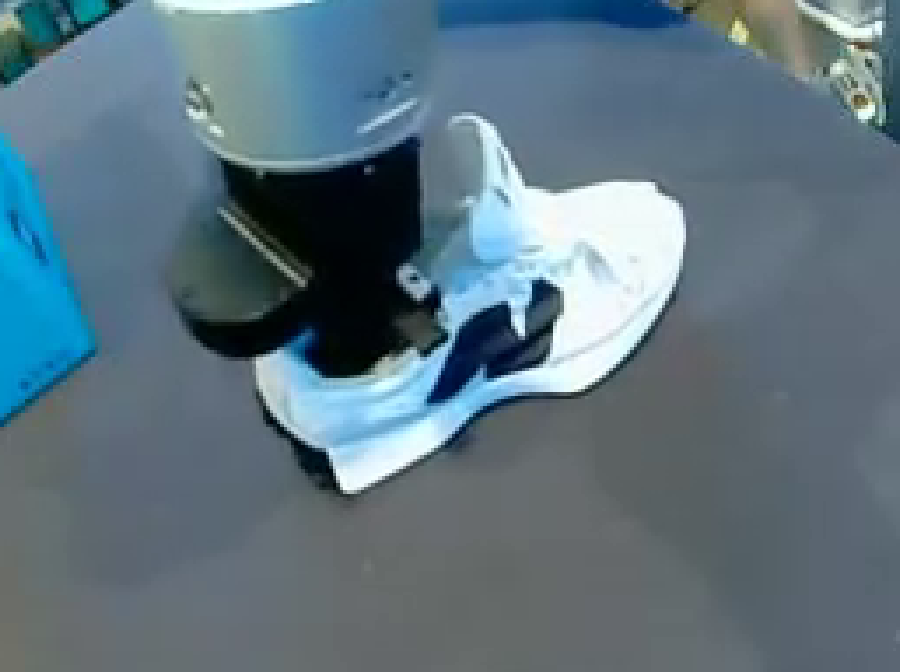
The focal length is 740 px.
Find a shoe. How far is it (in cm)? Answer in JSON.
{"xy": [558, 285], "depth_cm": 40.5}
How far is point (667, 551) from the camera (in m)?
0.382
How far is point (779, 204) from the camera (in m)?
0.461
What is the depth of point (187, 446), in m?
0.514
